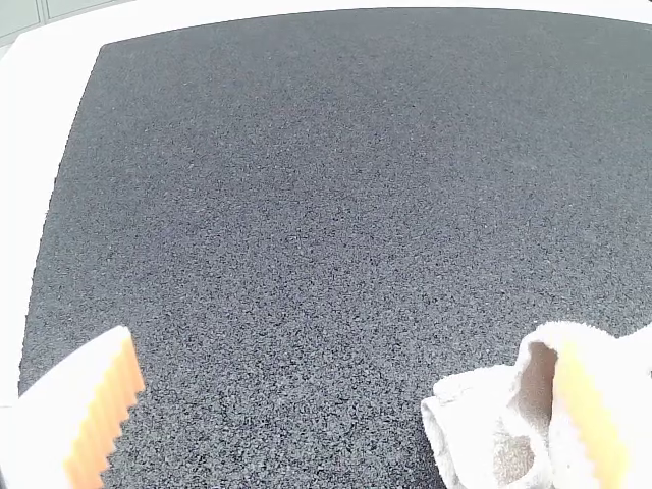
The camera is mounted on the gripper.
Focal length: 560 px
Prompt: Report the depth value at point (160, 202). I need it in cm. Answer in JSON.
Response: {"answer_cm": 40.2}

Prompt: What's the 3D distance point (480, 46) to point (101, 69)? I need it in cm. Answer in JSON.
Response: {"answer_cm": 46.4}

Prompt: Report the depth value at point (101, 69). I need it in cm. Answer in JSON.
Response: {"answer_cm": 57.9}

